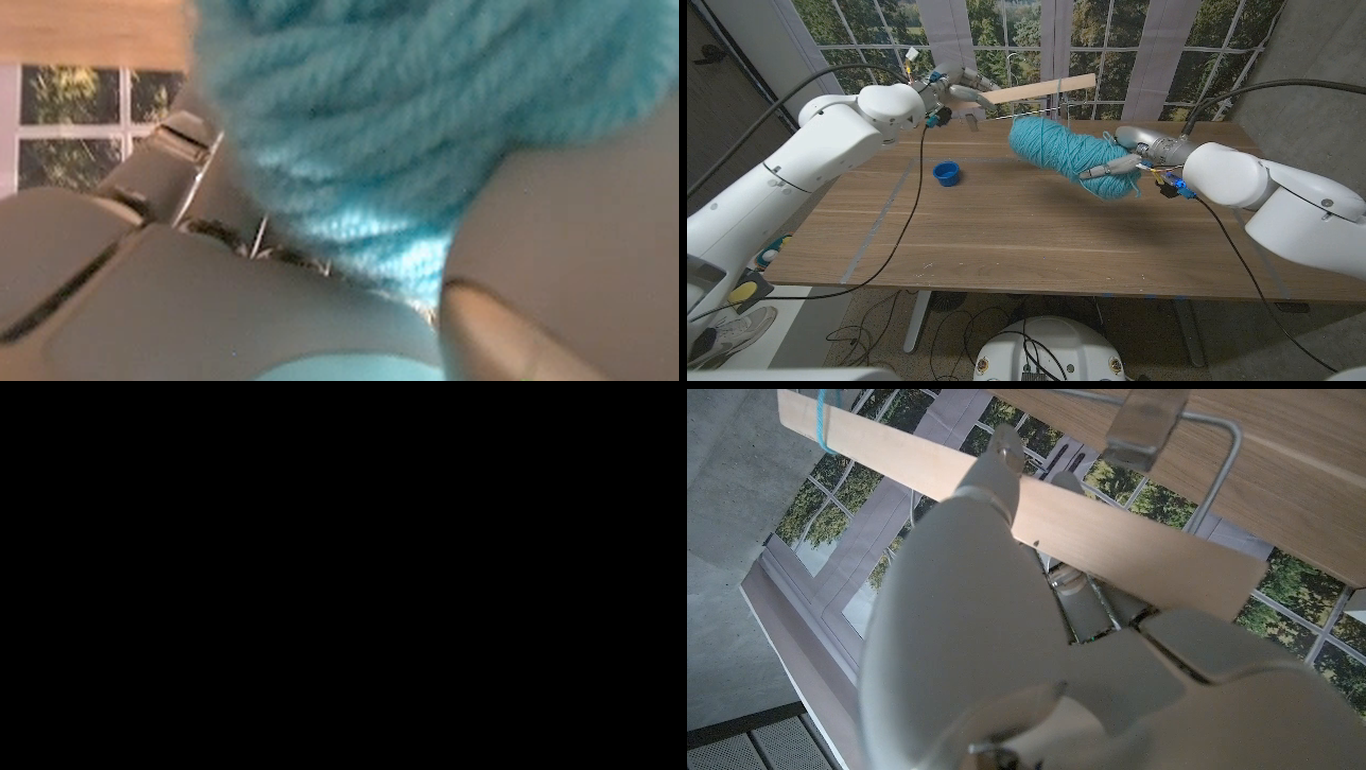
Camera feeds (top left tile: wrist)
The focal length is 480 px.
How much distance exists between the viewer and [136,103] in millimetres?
636

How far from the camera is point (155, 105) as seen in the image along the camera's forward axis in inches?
25.36

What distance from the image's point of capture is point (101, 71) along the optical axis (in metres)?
0.627

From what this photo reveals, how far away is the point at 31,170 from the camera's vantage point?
577 millimetres

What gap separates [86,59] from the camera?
60.0cm
